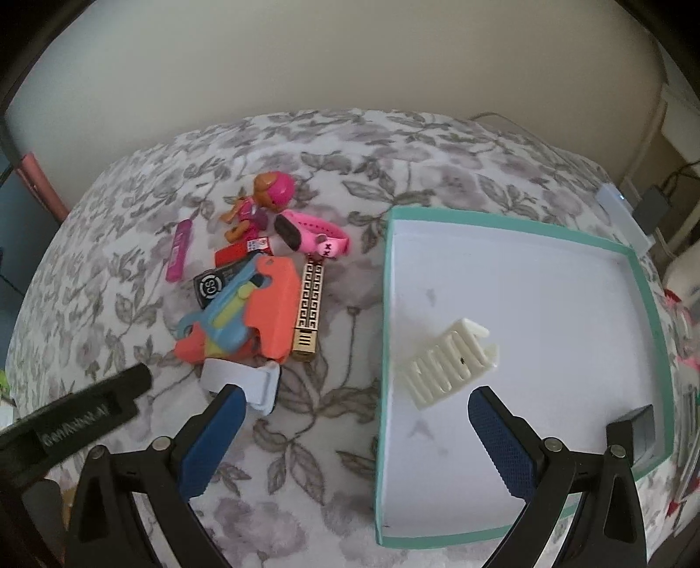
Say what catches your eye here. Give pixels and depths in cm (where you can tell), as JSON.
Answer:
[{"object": "teal-rimmed white tray", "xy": [390, 306]}, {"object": "floral blanket", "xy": [333, 459], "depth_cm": 15.3}, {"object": "magenta stick", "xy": [180, 250], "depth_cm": 23.3}, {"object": "gold patterned bar", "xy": [309, 315], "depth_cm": 17.9}, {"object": "white block", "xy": [243, 382]}, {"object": "black disc-marked case", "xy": [217, 282], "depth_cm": 18.4}]

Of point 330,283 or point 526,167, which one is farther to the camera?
point 526,167

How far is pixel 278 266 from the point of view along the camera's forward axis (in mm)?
175

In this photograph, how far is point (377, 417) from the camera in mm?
164

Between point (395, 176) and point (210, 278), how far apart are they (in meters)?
0.212

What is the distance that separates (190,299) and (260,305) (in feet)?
0.349

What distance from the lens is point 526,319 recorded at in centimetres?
18.2

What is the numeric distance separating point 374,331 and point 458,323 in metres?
0.075

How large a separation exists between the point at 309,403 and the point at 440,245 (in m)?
0.163

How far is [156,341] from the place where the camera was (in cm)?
19.8

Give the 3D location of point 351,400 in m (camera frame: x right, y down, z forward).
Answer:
(-0.002, 0.061, 0.171)

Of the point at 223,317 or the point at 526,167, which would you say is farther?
the point at 526,167

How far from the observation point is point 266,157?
306mm

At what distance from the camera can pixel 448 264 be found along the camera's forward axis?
0.208 metres

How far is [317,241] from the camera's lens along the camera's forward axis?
7.42 inches

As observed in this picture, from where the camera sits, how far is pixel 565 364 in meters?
0.162

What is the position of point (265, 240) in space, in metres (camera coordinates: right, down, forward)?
(-0.076, -0.057, 0.215)

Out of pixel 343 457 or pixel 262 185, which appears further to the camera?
pixel 262 185
